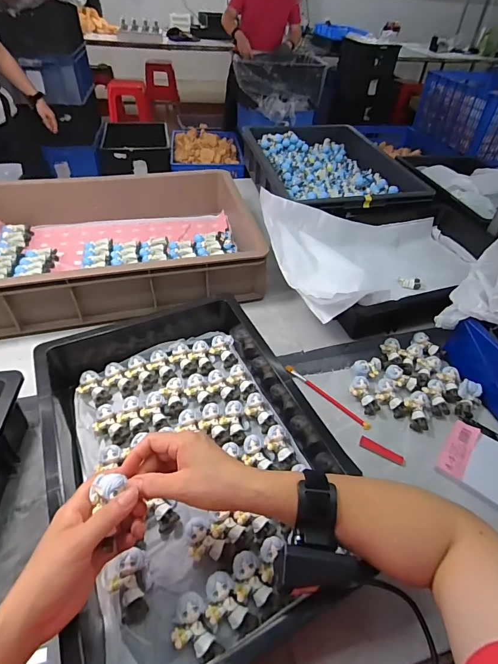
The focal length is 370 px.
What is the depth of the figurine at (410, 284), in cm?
82.6
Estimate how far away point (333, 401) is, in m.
0.606
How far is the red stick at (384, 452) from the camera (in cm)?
54.5
